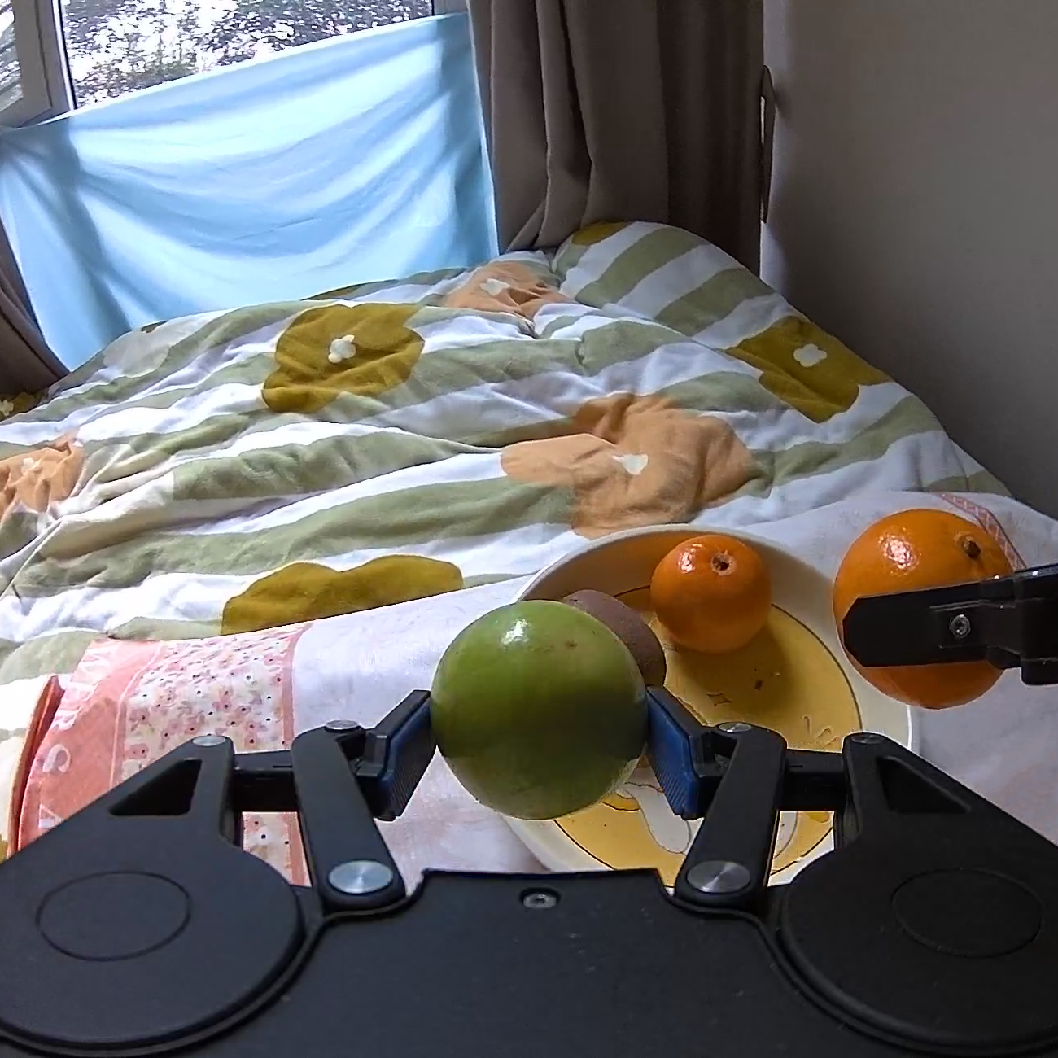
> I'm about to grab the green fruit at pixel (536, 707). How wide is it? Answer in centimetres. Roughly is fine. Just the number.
5
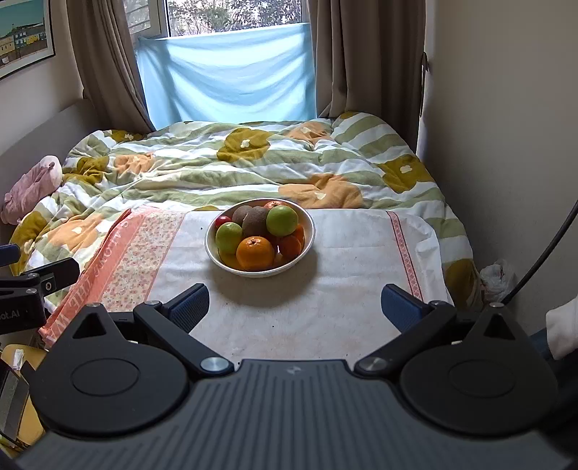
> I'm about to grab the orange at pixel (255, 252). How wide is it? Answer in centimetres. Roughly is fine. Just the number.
6
